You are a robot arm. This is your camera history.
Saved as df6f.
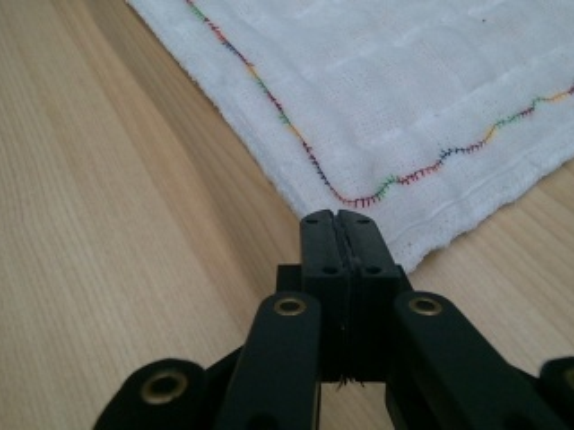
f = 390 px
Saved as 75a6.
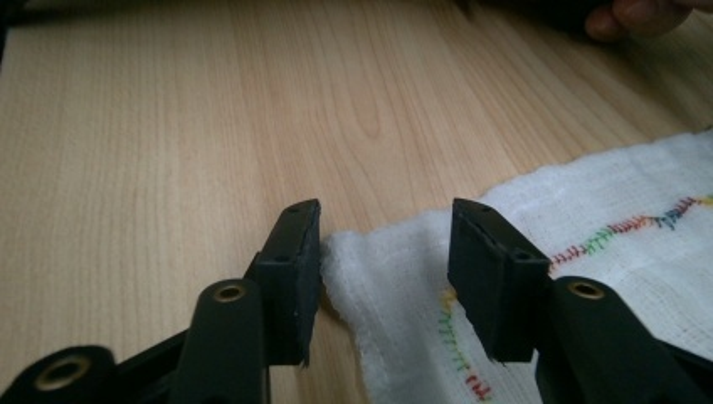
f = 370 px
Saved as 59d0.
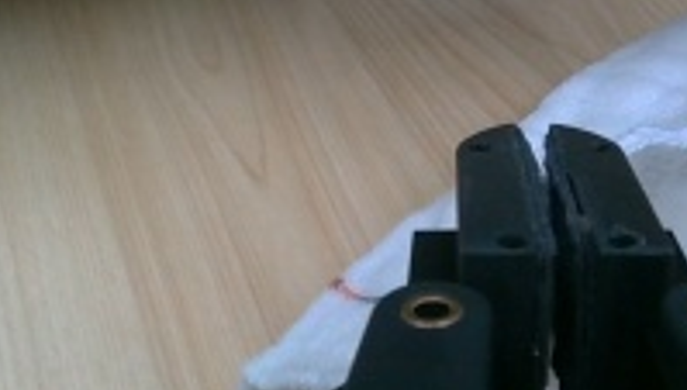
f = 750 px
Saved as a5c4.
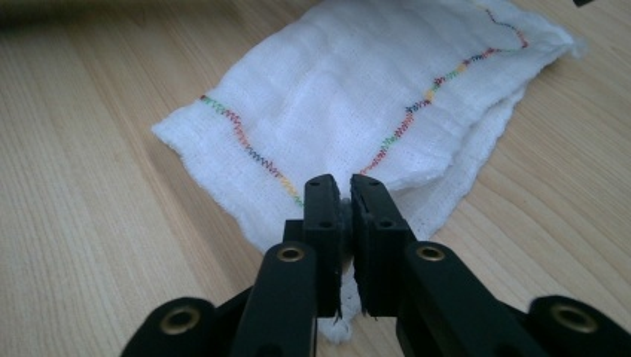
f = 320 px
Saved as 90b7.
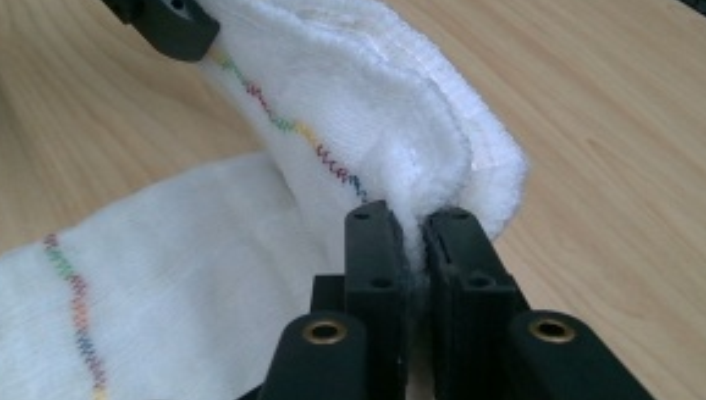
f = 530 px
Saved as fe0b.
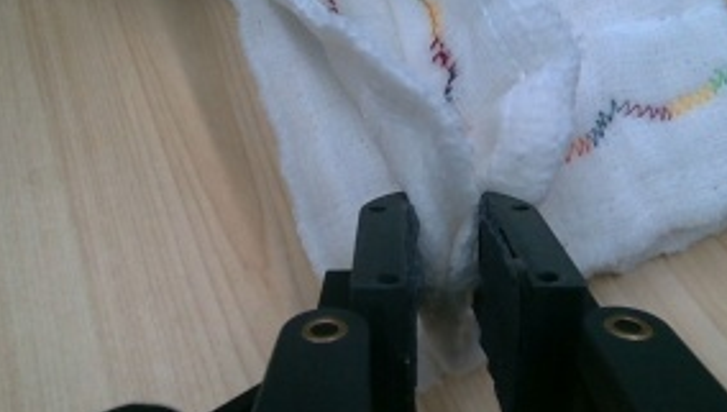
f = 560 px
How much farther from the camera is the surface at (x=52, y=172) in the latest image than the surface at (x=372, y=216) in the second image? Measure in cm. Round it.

3 cm.

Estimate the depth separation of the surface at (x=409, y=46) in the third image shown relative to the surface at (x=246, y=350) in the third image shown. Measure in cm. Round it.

About 7 cm.

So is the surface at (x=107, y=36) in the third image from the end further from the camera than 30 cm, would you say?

No.

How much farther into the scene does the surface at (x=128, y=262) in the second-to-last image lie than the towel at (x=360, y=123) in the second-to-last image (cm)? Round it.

About 9 cm.

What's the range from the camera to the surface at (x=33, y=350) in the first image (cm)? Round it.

About 13 cm.

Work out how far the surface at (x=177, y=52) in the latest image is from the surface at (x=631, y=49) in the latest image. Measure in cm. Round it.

About 13 cm.

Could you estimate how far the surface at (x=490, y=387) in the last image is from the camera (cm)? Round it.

About 11 cm.

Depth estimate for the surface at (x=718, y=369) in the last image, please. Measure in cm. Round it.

About 12 cm.

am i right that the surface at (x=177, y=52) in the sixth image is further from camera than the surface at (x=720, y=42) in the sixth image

Yes.

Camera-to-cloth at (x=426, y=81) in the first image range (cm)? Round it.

About 19 cm.

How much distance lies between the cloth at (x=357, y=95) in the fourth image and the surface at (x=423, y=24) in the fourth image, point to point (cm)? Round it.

About 9 cm.

